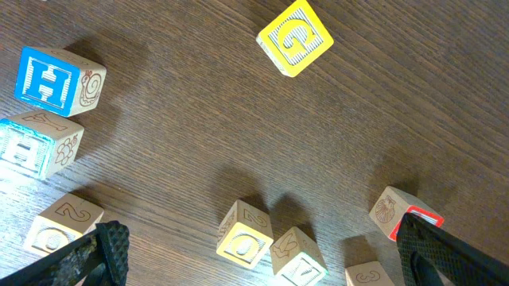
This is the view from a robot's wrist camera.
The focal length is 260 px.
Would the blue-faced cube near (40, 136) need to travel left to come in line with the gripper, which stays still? No.
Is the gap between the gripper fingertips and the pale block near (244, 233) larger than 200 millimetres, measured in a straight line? No.
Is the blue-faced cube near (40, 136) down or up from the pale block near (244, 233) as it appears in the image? Up.
